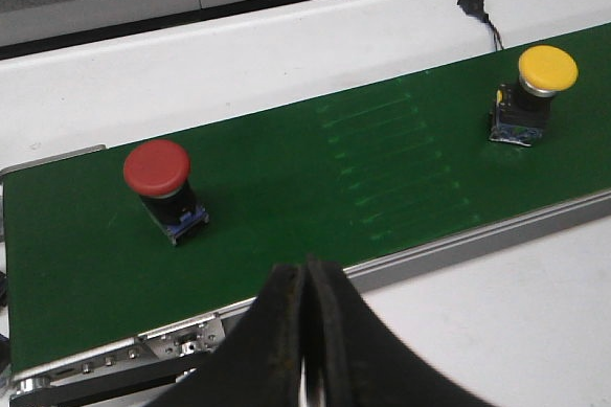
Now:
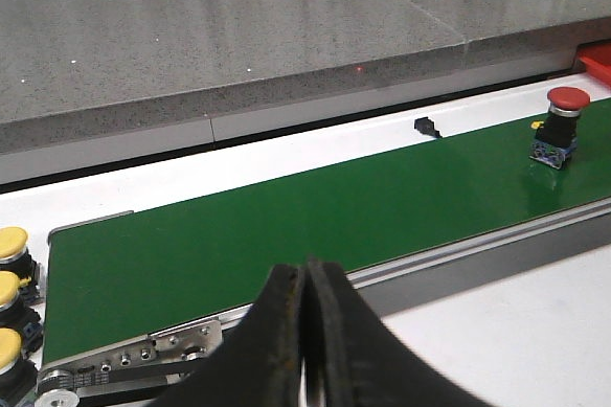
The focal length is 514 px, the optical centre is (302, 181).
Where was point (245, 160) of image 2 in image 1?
[241, 41]
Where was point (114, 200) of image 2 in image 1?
[80, 93]
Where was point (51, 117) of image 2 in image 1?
out of view
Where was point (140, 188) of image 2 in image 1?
[111, 77]
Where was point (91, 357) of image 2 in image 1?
[69, 364]
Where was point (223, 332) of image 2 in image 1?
[223, 322]
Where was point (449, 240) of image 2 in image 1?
[497, 217]
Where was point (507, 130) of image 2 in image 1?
[583, 39]
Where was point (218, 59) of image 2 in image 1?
out of view
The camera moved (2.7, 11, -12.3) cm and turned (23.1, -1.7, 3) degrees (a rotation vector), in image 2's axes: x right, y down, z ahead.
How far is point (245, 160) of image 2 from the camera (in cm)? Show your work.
Match in image 1: (241, 41)
Lens distortion: small
With the camera's turn undone = (241, 41) rotated by (-23.1, 1.7, -3) degrees = (256, 255)
Disparity in y = 255 - 160 = 95 px
Pixels from centre = 255 - 181 = 74 px
Depth = (focal length * move down - pixels from centre * move ahead) / disparity = (514 * 11 - 74 * (-12.3)) / 95 = (5654 - (-910.2)) / 95 = 6564.2 / 95 = 69.1 cm
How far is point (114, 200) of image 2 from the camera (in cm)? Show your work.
Match in image 1: (80, 93)
Lens distortion: small
With the camera's turn undone = (80, 93) rotated by (-23.1, 1.7, -3) degrees = (96, 315)
Disparity in y = 315 - 200 = 115 px
Pixels from centre = 315 - 181 = 134 px
Depth = (focal length * move down - pixels from centre * move ahead) / disparity = (514 * 11 - 134 * (-12.3)) / 115 = (5654 - (-1648.2)) / 115 = 7302.2 / 115 = 63.5 cm
